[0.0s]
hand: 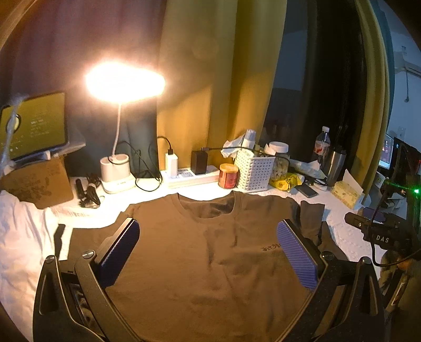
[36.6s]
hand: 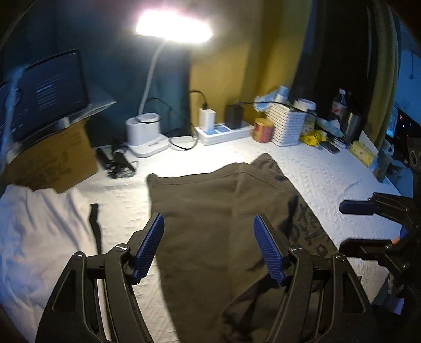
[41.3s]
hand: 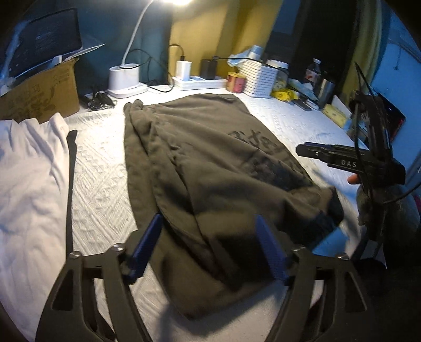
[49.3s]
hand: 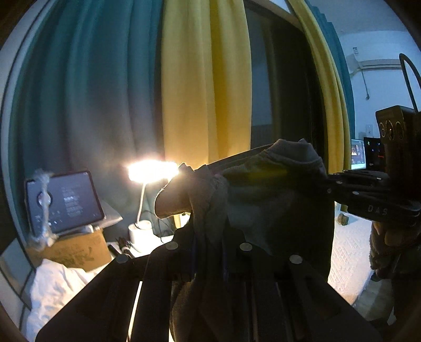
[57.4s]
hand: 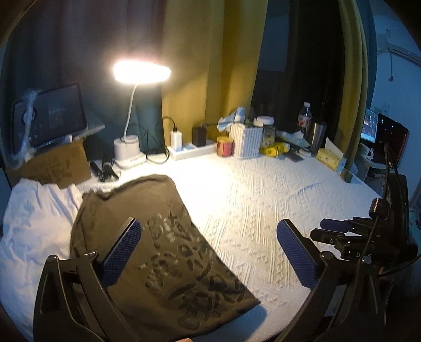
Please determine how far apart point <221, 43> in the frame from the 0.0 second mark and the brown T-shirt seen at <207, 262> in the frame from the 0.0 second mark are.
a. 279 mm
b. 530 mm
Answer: b
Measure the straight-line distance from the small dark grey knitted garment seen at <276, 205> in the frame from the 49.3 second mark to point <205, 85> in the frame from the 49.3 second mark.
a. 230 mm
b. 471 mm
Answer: b
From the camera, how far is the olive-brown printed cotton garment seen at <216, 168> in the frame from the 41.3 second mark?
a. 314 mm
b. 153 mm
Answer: b
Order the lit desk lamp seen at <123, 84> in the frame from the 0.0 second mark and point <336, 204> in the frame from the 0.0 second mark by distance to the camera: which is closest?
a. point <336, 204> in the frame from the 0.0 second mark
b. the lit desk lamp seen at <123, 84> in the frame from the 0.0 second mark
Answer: b
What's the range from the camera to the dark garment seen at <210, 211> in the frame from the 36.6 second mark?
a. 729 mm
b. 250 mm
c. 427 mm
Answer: b
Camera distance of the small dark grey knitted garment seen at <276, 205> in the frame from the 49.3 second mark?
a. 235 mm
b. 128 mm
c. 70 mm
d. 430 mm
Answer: b
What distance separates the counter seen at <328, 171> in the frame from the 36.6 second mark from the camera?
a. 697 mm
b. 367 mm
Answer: b
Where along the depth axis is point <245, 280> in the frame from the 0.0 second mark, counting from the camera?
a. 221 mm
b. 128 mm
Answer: a
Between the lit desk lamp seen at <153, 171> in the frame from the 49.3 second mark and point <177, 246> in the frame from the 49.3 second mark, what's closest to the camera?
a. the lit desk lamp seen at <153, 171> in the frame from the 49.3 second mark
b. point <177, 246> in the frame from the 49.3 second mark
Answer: b
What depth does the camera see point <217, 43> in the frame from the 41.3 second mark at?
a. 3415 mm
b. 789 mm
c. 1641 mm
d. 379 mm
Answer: d
